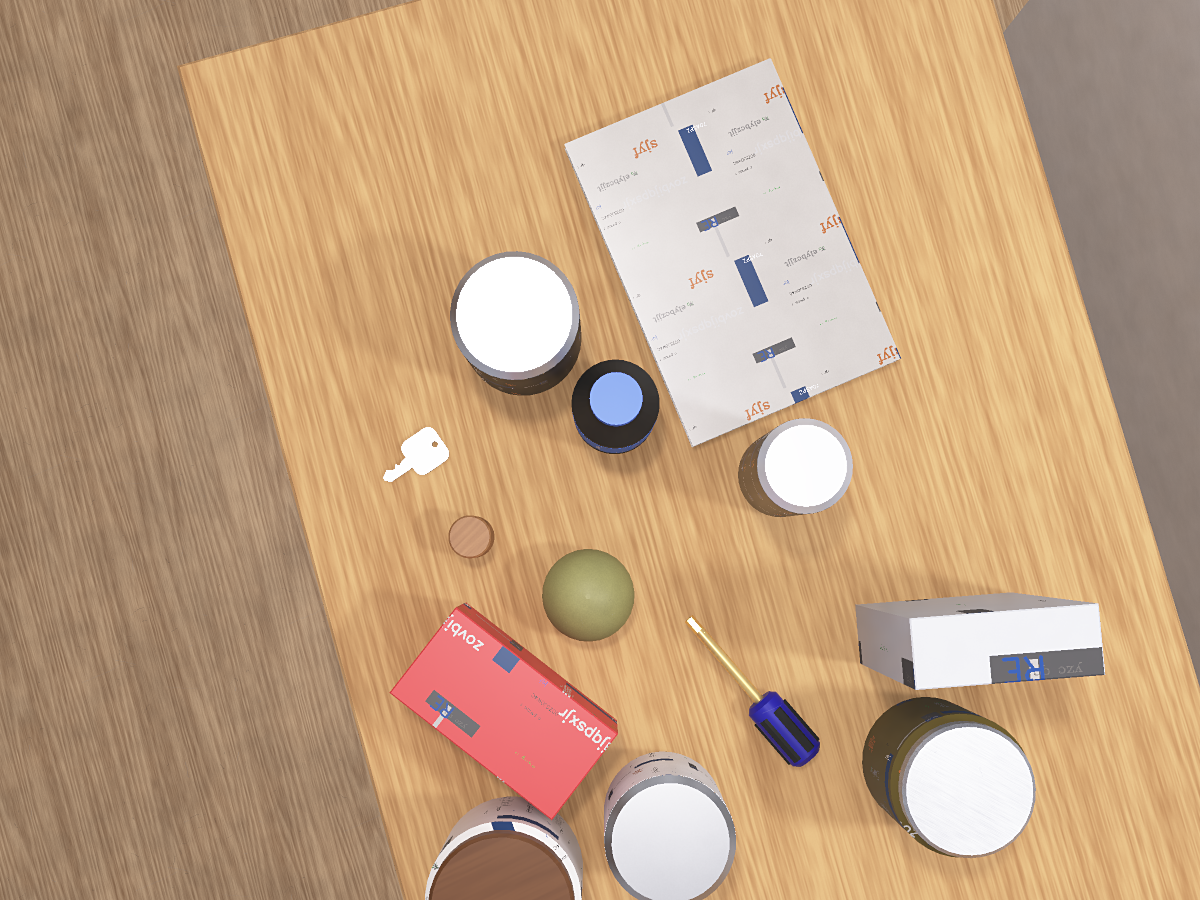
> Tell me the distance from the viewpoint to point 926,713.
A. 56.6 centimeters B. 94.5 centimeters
B
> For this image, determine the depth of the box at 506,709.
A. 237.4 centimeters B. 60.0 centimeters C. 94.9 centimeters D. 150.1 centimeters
C
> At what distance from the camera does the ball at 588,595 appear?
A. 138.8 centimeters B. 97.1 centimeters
B
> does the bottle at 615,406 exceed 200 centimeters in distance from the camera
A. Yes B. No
B
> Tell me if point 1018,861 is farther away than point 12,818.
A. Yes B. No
B
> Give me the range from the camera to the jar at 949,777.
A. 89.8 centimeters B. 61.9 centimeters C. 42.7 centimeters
A
